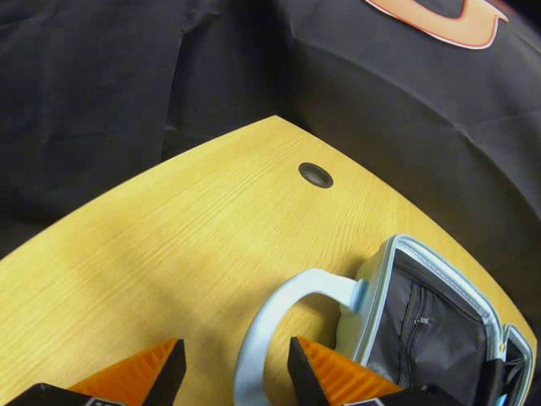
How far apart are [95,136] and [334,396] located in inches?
20.55

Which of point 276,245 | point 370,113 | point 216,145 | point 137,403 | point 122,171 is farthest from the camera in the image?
point 122,171

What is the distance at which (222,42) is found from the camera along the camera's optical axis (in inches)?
14.84

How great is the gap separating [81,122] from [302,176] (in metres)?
0.391

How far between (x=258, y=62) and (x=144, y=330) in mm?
460

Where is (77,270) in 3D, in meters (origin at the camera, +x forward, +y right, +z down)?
(0.134, -0.131, 0.048)

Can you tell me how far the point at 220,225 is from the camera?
8.64 inches

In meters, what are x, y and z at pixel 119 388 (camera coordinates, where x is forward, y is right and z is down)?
(0.062, -0.058, 0.080)

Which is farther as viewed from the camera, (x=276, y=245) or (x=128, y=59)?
(x=128, y=59)

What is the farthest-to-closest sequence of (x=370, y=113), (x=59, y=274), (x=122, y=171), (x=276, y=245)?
(x=122, y=171) > (x=370, y=113) > (x=276, y=245) > (x=59, y=274)

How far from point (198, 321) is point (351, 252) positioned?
179mm

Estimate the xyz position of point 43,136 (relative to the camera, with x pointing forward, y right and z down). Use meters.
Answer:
(0.307, -0.385, -0.153)

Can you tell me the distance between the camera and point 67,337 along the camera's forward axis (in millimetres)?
98

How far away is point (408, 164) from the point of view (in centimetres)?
39.3

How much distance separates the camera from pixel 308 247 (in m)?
0.245

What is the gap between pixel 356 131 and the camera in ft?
1.330

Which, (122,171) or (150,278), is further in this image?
(122,171)

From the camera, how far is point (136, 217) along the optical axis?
0.189 meters

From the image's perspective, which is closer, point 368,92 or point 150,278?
point 150,278

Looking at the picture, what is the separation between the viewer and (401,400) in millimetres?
56

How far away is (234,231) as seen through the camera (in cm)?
22.1

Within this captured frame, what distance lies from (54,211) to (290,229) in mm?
530
